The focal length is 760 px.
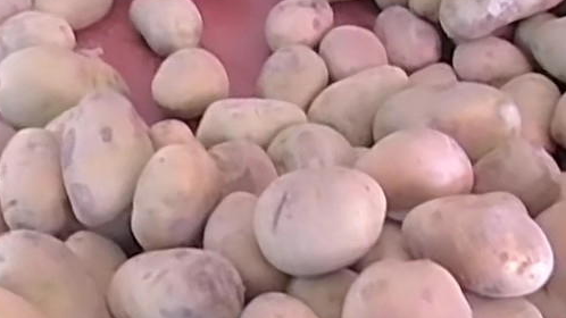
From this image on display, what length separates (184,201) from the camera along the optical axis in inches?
16.11

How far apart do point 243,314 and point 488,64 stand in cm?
31.1

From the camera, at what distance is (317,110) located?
1.795 ft

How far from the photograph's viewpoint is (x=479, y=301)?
369 mm

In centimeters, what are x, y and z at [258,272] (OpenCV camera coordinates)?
(-1.2, 5.9, 39.0)

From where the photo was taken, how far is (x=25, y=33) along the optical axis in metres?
0.58

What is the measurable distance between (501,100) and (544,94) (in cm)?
6.6

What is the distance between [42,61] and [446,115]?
10.93 inches

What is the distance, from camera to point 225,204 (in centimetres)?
41.2

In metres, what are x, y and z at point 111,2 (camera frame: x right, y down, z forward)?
(-0.142, -0.129, 0.670)

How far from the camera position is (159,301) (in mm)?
351

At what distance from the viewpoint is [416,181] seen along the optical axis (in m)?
0.43

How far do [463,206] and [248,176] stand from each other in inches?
5.08

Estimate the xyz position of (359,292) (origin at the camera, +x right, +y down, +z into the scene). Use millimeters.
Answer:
(36, 61, 341)

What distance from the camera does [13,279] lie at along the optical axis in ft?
1.25

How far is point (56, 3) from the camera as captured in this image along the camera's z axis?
63.7 cm

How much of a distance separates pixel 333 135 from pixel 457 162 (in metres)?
0.08
